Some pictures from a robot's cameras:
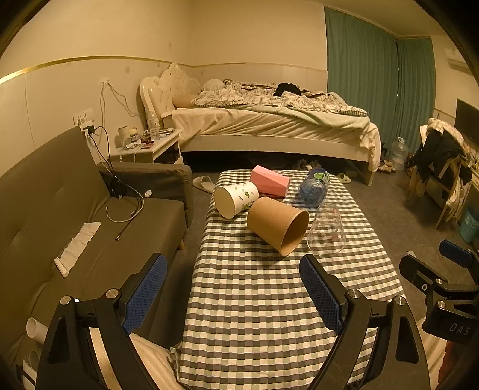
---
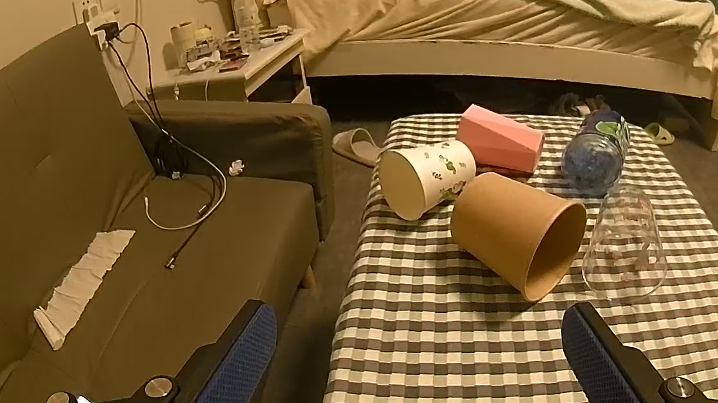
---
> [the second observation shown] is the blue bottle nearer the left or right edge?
Right
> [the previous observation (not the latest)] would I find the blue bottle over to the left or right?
Right
